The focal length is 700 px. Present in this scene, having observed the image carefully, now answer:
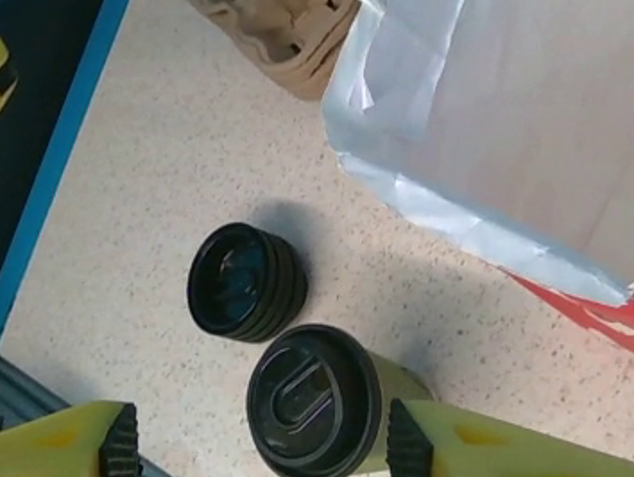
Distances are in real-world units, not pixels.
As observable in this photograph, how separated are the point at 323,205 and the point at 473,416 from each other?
1.654 ft

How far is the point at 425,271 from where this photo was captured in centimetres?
51.8

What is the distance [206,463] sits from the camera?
58.8cm

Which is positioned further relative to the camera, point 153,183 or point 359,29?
point 153,183

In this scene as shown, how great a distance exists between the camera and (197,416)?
607mm

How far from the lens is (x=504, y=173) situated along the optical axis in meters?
0.356

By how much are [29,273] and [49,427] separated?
81.3 cm

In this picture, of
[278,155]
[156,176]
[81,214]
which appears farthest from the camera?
[81,214]

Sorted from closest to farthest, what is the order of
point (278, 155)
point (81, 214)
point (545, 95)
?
point (545, 95) → point (278, 155) → point (81, 214)

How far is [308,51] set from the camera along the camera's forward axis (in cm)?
52.4

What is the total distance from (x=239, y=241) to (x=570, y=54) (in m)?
0.295

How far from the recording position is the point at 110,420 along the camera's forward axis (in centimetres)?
8.3

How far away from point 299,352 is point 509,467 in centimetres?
34.0

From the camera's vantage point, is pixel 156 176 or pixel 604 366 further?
pixel 156 176

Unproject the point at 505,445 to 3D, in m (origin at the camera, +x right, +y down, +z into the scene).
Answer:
(0.020, 0.022, 0.079)

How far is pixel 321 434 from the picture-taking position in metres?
0.390

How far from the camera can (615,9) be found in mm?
381

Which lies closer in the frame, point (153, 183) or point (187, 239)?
point (187, 239)

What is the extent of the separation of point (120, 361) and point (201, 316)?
17.3 centimetres

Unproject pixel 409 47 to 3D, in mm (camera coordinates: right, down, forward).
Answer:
(36, -76, 278)

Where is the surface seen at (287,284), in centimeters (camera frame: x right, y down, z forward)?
(-2.4, 3.4, 54.3)

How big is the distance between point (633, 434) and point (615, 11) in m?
0.233

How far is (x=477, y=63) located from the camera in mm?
313
